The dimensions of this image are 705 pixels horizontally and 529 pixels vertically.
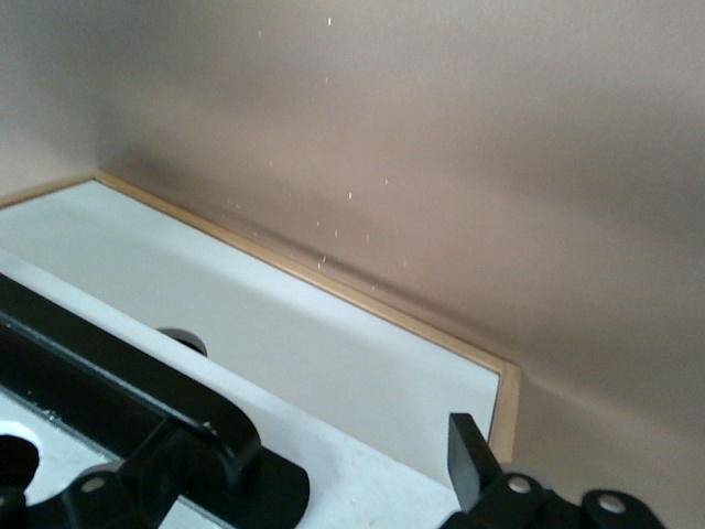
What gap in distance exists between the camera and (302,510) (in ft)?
0.475

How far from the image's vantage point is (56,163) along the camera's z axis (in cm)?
34.6

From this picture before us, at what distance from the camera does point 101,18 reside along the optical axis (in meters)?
0.266

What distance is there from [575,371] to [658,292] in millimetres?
66

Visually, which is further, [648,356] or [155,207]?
[155,207]

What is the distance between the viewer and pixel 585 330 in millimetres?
236

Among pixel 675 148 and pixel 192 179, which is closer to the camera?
pixel 675 148

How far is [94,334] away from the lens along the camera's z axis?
0.152 m

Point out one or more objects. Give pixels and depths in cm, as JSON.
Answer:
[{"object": "panel", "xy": [364, 490], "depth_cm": 16.1}]

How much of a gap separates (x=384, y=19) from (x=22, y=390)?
0.219 meters

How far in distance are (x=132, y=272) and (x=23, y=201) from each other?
10.3 cm

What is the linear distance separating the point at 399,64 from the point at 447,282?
12.4 cm

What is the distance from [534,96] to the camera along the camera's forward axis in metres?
0.194

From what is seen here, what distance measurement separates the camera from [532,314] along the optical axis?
24.4 centimetres

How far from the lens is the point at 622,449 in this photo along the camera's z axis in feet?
0.859

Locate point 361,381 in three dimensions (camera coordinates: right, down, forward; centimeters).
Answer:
(0.3, 6.1, 22.5)

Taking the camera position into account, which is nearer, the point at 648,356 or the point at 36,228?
the point at 648,356

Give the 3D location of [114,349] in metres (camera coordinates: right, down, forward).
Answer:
(-0.085, 0.029, 0.149)
